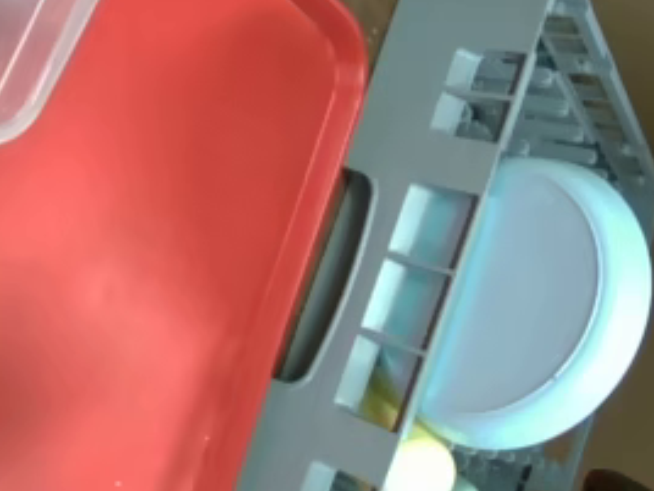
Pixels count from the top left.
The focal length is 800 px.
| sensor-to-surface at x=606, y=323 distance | 43 cm |
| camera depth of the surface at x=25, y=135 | 33 cm |
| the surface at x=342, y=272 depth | 52 cm |
